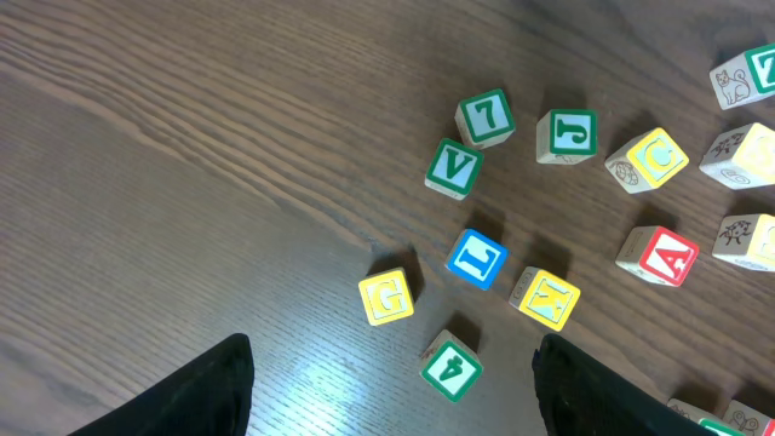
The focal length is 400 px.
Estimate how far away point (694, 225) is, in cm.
27.5
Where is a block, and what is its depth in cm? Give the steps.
Position in the image: (644, 164)
Opposite edges: (629, 140), (664, 183)
Apparent size = sqrt((664 - 629)^2 + (183 - 140)^2) = 55 px
True size ≈ 3.4 cm
Distance from the camera = focal length * true size / apparent size = 400 * 3.4 / 55 = 24.7 cm
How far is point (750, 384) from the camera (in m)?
0.266
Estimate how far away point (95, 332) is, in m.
0.297
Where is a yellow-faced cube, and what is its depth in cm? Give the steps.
Position in the image: (385, 296)
Opposite edges: (363, 304), (408, 290)
Apparent size = sqrt((408 - 363)^2 + (304 - 290)^2) = 47 px
True size ≈ 3.1 cm
Distance from the camera = focal length * true size / apparent size = 400 * 3.1 / 47 = 26.4 cm
